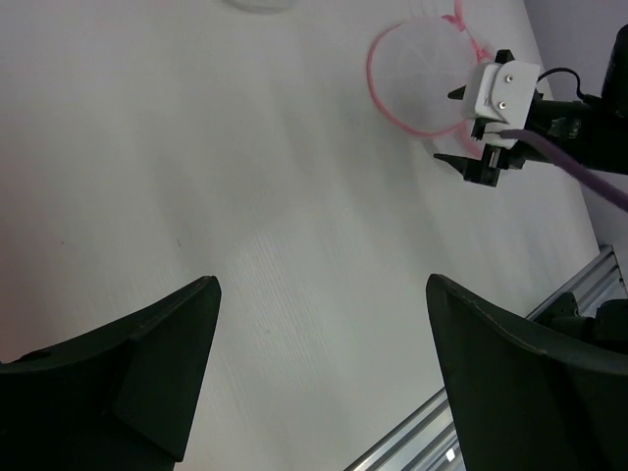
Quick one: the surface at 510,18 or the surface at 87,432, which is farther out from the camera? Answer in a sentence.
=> The surface at 510,18 is further.
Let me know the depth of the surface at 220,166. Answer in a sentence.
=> It's 36.3 centimeters away.
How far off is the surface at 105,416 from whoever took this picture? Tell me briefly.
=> 7.3 centimeters, roughly.
